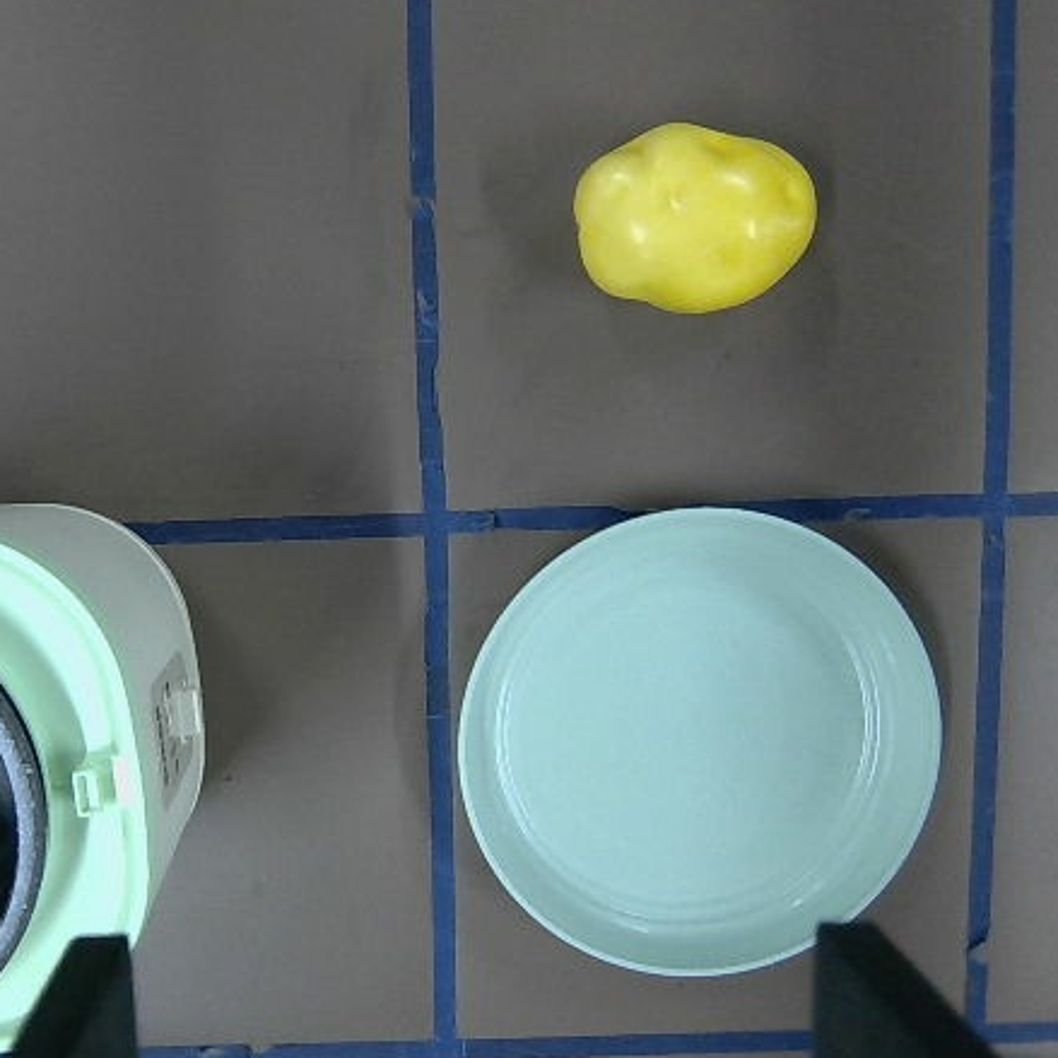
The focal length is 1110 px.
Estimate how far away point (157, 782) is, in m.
0.349
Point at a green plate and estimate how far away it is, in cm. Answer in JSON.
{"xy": [702, 721], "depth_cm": 48.3}
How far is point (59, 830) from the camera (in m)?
0.314
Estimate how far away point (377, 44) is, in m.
0.459
